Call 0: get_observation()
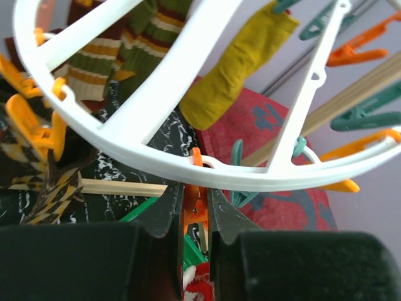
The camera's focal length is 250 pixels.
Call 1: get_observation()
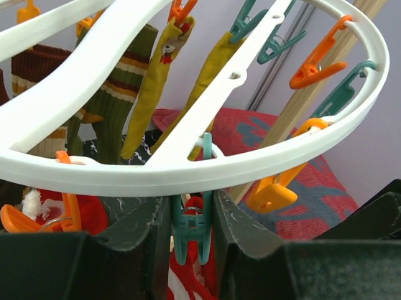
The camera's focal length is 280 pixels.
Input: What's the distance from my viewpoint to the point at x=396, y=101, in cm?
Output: 65.2 cm
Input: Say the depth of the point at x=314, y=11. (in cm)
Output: 77.3 cm
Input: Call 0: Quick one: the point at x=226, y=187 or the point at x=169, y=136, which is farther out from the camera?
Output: the point at x=169, y=136
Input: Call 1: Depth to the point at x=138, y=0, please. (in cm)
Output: 18.5 cm
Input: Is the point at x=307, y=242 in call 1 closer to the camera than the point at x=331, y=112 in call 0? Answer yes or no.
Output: yes
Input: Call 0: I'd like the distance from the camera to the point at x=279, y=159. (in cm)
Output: 12.0 cm
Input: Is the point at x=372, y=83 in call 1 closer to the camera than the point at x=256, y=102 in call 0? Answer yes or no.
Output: yes
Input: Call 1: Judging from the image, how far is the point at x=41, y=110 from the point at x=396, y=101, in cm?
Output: 75.1 cm
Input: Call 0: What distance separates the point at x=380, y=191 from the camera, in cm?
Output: 68.3 cm
